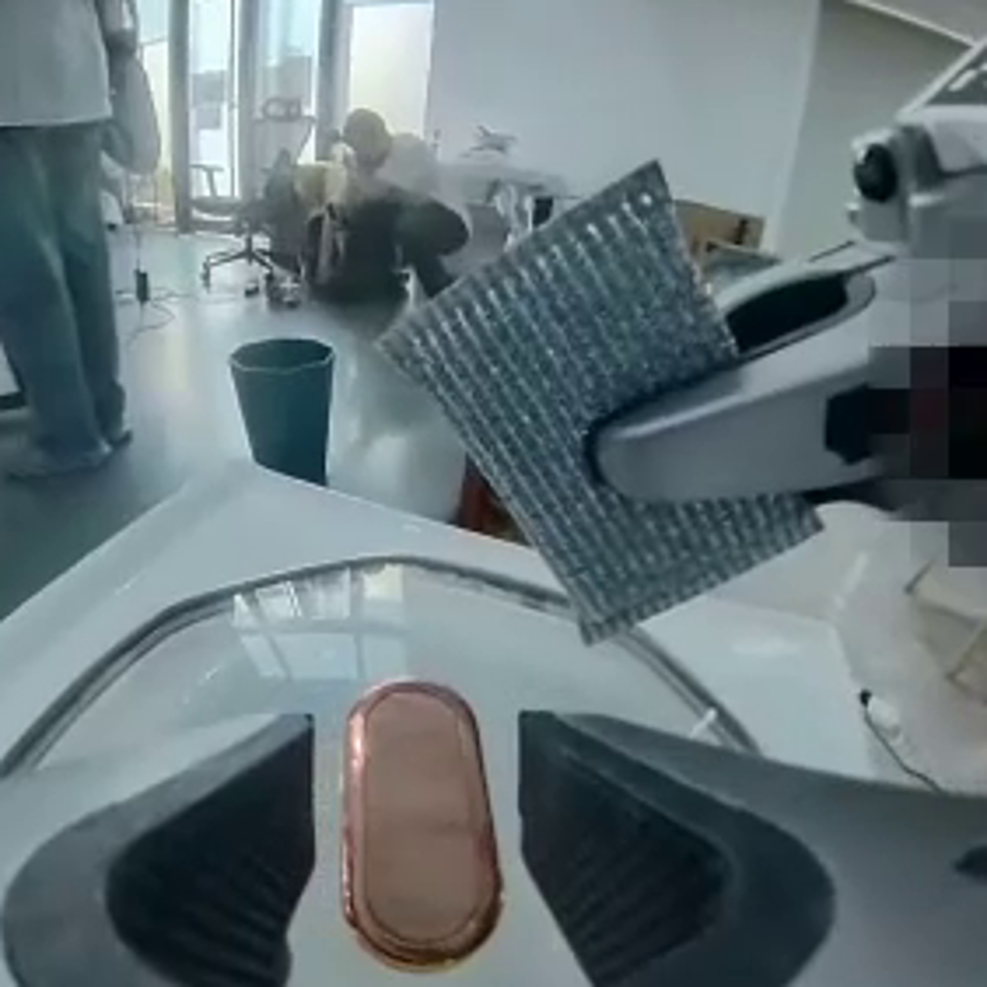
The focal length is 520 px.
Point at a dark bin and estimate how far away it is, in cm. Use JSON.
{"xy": [285, 404], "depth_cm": 110.7}
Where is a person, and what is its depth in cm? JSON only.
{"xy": [36, 82], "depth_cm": 75.2}
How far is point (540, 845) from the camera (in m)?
0.08
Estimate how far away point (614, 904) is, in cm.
5.9
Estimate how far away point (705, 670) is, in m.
0.24
